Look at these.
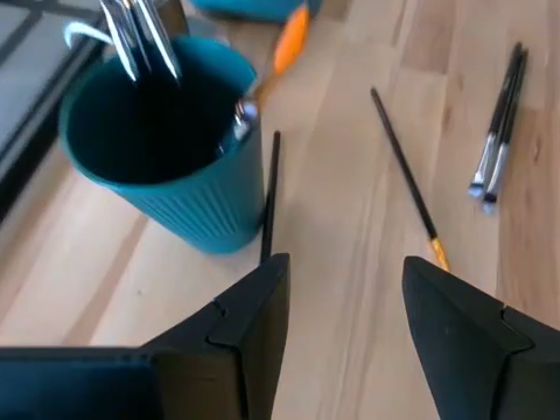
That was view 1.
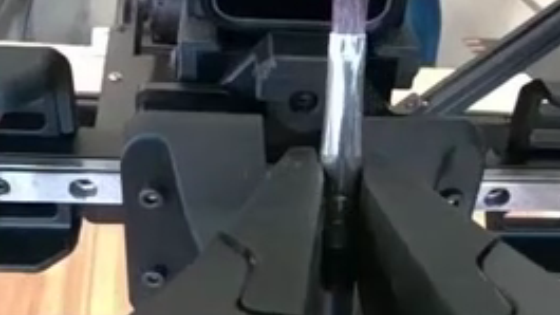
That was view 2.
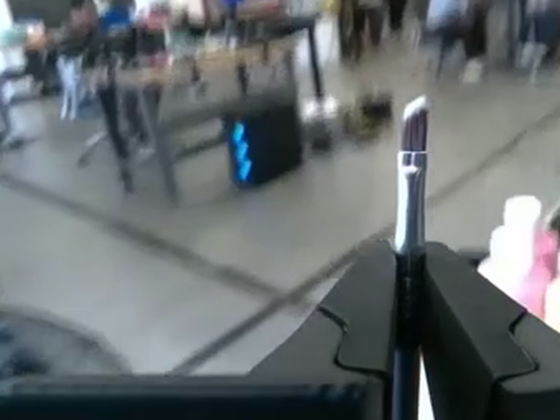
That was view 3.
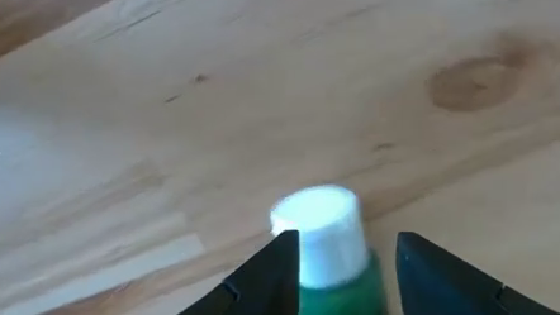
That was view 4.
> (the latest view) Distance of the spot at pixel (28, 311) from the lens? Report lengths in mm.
172 millimetres from the camera.
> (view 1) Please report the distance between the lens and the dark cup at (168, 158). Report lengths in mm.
Its depth is about 208 millimetres.
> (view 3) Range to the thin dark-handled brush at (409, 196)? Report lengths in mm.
Roughly 94 millimetres.
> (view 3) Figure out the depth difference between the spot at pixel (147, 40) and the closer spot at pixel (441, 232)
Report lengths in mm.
The gap is 1212 millimetres.
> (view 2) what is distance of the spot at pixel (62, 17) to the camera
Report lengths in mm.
Somewhere near 2174 millimetres.
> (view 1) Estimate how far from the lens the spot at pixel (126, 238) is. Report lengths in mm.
It's 254 millimetres away.
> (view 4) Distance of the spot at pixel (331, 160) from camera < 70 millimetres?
No
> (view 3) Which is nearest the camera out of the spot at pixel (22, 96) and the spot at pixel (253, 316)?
The spot at pixel (253, 316) is in front.
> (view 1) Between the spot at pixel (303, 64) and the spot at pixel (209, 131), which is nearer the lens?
It looks like the spot at pixel (209, 131) is nearer.
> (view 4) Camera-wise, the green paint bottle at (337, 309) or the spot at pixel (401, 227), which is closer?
The green paint bottle at (337, 309) sits closer.
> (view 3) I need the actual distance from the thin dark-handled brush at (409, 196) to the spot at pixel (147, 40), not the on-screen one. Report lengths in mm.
approx 3988 millimetres
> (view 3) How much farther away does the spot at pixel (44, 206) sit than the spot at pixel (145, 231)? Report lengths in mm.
The gap is 725 millimetres.
